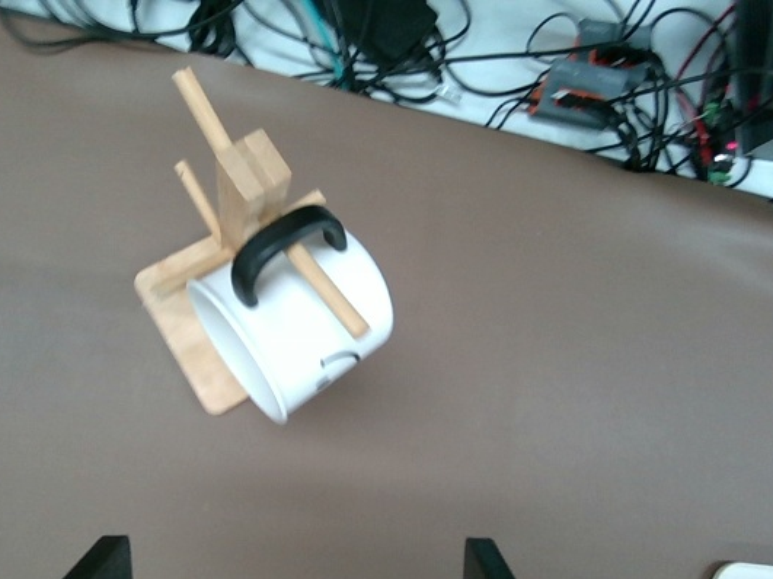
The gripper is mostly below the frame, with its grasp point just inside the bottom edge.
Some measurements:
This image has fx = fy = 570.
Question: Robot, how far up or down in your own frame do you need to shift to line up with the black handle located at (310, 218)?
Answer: The gripper-frame vertical offset from the gripper line to the black handle located at (310, 218) comes out to 11.8 centimeters up.

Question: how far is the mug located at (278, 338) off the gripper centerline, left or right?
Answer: The sideways correction needed to align the end effector with the mug located at (278, 338) is 1.8 centimeters left.

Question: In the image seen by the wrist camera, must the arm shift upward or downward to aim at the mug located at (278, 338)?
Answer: To point straight at the mug located at (278, 338), the robot's hand shifts in its camera picture up.

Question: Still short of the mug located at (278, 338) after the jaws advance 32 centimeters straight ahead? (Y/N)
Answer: N.

